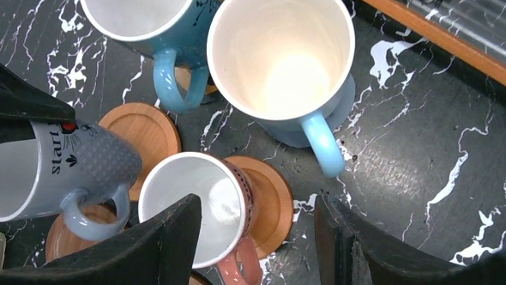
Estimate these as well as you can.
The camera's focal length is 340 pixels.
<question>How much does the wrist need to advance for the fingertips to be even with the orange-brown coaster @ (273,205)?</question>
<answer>~2.7 in.</answer>
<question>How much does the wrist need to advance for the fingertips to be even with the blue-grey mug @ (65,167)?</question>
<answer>~1.5 in.</answer>
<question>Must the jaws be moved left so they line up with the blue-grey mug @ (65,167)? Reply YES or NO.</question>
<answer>YES.</answer>
